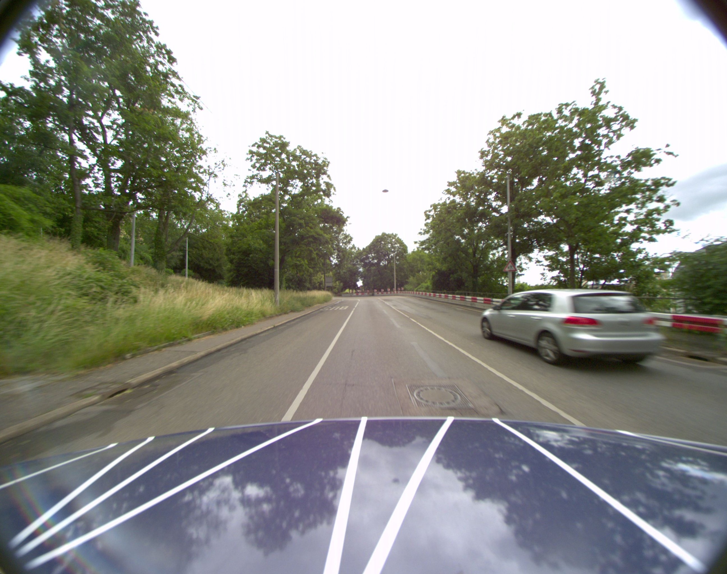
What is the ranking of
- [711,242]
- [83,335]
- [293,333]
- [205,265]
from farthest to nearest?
[205,265] > [293,333] > [711,242] > [83,335]

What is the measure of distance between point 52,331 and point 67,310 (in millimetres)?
940

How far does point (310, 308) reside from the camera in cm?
2339

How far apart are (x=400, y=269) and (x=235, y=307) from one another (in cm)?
5837

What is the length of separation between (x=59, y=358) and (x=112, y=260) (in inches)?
239

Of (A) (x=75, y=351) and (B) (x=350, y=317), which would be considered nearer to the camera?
(A) (x=75, y=351)

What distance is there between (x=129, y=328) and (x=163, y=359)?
1810 millimetres

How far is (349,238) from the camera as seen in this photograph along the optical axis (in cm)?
4372

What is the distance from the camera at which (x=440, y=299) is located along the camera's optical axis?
83.0 feet

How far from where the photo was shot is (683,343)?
10.6 ft

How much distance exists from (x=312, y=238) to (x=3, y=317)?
18539 mm

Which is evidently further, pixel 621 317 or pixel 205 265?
pixel 205 265

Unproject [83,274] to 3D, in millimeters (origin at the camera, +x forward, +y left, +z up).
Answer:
(9460, 10432, 573)

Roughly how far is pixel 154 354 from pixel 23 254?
25.9 feet

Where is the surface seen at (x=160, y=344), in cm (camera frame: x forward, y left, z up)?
(697, 558, -149)

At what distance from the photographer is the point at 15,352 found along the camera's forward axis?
5156 millimetres

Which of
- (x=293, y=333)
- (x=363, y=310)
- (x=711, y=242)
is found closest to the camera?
(x=711, y=242)

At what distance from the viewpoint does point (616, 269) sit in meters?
18.4

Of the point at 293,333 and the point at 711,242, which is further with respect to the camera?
the point at 293,333

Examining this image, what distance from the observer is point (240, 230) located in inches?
854

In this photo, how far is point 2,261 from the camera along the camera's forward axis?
741 centimetres

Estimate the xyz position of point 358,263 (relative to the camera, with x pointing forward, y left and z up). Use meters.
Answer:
(73.67, 2.00, 7.73)

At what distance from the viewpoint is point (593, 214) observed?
1467 cm
